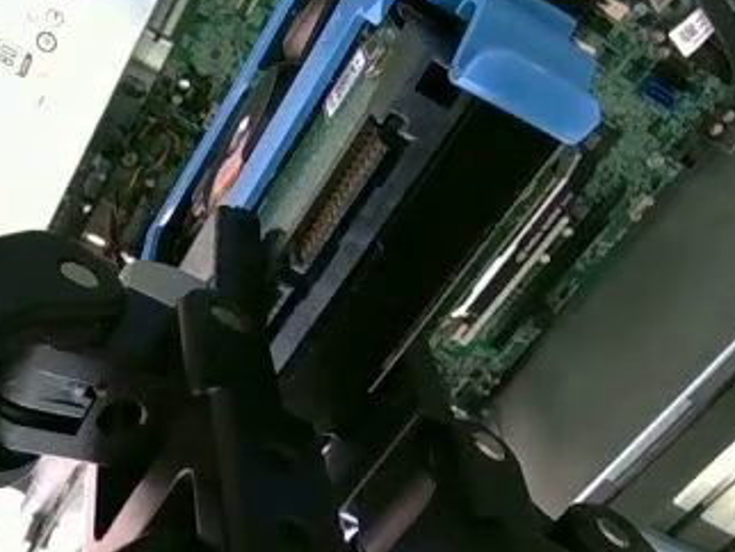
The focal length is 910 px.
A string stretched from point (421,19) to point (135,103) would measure 13.1 inches.
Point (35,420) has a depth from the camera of 4.1 inches.
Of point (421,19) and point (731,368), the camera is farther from point (731,368).
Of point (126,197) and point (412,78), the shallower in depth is point (412,78).
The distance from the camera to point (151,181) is 17.8 inches.
